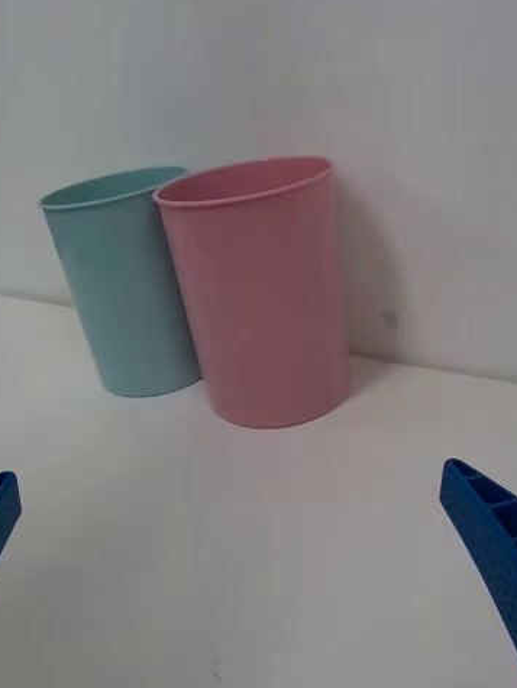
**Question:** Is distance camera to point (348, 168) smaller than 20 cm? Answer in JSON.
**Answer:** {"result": false}

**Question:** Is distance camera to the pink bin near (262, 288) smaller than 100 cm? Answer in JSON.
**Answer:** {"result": true}

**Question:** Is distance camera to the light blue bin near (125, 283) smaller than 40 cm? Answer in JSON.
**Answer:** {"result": false}

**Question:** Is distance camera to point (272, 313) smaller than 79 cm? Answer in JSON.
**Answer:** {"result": true}

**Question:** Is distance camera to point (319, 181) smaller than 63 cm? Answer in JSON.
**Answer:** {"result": true}

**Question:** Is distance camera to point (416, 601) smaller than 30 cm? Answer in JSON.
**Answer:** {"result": false}

